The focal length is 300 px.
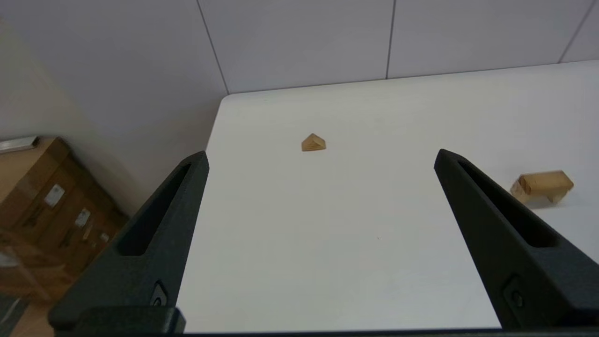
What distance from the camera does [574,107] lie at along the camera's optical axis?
0.601m

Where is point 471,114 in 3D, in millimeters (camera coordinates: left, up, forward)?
(-346, 120, 620)

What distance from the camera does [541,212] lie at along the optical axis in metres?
0.456

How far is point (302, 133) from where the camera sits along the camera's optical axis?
0.637 m

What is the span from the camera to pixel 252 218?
508mm

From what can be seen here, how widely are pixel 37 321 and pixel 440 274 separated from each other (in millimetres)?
1554

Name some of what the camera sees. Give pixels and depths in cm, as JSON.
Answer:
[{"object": "plain rectangular block", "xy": [547, 179], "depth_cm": 43.8}, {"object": "arched block", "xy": [557, 197], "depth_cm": 44.9}, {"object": "triangular wedge", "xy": [314, 142], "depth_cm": 59.1}]

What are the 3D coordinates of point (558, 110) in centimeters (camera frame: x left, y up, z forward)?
(-51.2, 12.5, 60.1)

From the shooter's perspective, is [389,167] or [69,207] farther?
[69,207]

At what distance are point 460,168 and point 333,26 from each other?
2.046 ft

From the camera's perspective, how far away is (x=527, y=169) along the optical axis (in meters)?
0.512

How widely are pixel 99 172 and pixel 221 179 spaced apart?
78.7 centimetres

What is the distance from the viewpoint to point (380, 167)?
551 mm

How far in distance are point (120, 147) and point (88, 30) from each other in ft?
1.196

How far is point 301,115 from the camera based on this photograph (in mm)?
680

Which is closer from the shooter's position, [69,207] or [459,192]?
[459,192]

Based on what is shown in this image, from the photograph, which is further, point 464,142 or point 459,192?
point 464,142

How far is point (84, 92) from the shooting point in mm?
761
